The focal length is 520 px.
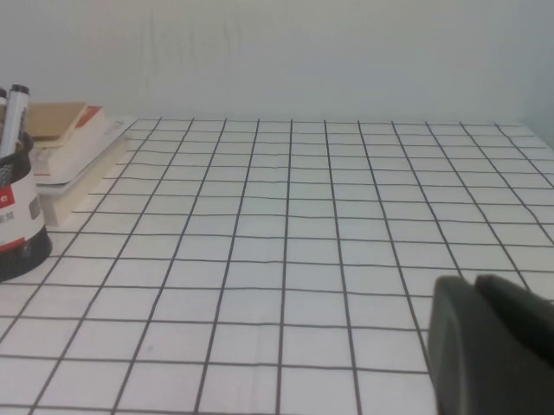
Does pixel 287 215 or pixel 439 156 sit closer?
pixel 287 215

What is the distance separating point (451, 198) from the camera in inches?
21.51

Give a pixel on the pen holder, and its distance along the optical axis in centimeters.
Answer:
(17, 226), 41.9 centimeters

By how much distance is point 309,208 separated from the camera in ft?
1.732

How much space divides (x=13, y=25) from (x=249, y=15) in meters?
0.332

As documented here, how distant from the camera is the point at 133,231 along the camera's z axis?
492 millimetres

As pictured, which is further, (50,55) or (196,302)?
(50,55)

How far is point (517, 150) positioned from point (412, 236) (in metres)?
0.277

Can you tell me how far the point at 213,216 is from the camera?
515 millimetres

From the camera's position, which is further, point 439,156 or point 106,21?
point 106,21

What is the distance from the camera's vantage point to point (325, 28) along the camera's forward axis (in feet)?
2.325

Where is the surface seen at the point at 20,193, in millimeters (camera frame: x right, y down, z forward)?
(-197, -16, 416)

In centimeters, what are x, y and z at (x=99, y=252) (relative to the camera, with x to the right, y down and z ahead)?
(-14.9, 3.5, 45.9)

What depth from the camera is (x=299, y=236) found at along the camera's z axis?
0.480 metres

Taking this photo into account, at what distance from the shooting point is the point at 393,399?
0.315m

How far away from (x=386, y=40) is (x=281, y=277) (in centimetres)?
43.2

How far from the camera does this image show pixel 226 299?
40.0 centimetres

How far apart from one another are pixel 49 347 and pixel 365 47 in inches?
21.96
